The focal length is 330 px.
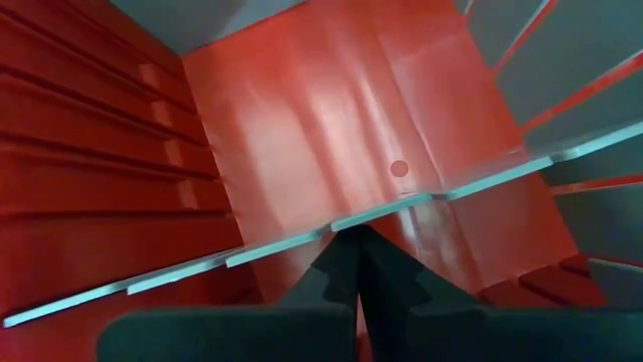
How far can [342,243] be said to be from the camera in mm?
88

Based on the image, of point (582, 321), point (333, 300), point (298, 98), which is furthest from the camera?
point (298, 98)

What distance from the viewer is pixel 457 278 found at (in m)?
0.210

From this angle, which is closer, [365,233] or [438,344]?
[438,344]

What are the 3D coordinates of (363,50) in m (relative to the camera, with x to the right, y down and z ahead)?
(0.027, -0.098, 0.243)

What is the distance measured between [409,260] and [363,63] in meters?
0.196

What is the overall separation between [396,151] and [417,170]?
2.0 centimetres

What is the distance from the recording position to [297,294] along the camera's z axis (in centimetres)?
6.2

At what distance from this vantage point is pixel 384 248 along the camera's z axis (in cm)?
8.5

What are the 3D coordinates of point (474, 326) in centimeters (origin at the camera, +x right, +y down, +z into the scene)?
(1.7, 1.6, 3.6)

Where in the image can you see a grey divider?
(382, 213)

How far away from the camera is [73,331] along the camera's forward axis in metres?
0.110

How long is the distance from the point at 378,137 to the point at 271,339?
209 millimetres

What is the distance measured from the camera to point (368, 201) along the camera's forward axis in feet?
0.748

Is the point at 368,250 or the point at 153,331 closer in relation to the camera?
the point at 153,331

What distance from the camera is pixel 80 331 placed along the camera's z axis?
112 mm

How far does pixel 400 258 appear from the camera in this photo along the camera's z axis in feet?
0.257

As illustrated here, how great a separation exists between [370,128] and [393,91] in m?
0.032
